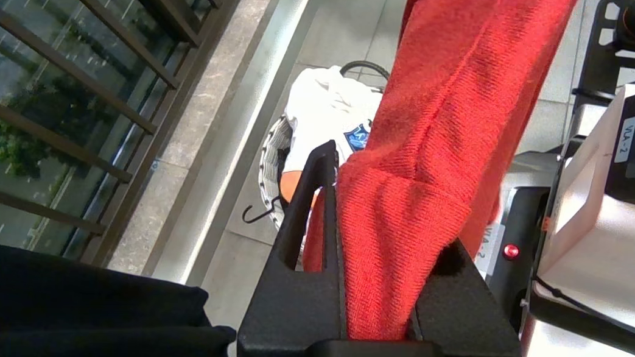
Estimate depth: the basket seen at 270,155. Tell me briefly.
Close to 0.856 m.
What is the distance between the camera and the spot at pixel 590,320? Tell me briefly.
About 0.476 m from the camera.
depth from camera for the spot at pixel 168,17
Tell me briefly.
That's 0.917 m.
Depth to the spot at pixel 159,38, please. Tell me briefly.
It's roughly 0.970 m from the lens.
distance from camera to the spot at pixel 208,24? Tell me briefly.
The depth is 1.021 m.
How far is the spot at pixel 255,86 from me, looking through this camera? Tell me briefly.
The camera is 1.161 m from the spot at pixel 255,86.
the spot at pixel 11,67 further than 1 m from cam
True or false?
False
